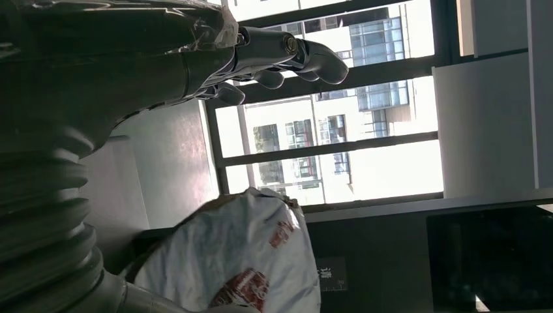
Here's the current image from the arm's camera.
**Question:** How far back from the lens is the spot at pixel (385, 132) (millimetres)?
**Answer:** Its depth is about 2316 millimetres.

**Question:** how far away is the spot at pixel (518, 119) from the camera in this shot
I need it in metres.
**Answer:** About 1.879 metres.

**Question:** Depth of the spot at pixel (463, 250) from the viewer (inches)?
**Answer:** Estimated at 11.6 inches.

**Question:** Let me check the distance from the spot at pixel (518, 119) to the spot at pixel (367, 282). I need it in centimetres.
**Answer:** Around 222.5 centimetres, point to point.

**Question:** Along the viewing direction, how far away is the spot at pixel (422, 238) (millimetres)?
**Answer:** Estimated at 300 millimetres.

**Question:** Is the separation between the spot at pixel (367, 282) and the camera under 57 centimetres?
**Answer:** Yes.

